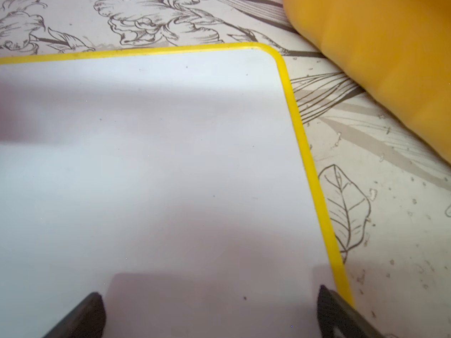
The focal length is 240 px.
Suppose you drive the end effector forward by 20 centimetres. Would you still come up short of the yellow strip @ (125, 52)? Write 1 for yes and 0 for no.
0
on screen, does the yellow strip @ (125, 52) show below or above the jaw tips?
above
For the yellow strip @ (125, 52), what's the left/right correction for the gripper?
6.3 centimetres to the left
